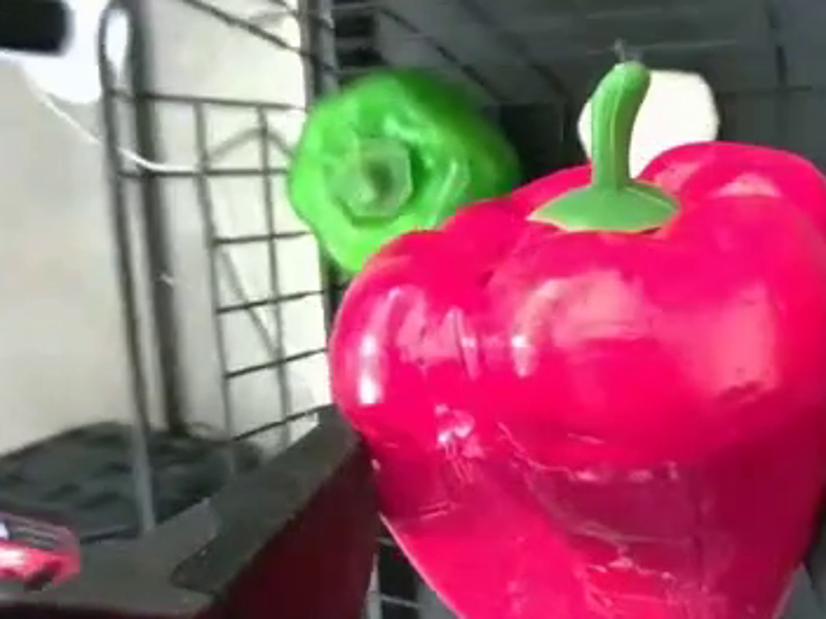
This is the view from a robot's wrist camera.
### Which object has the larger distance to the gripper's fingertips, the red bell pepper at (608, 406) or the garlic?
the garlic

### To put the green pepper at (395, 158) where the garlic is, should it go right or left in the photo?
right

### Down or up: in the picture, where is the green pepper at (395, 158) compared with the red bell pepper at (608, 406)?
up

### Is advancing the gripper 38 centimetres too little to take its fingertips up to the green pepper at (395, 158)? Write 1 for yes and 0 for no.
0

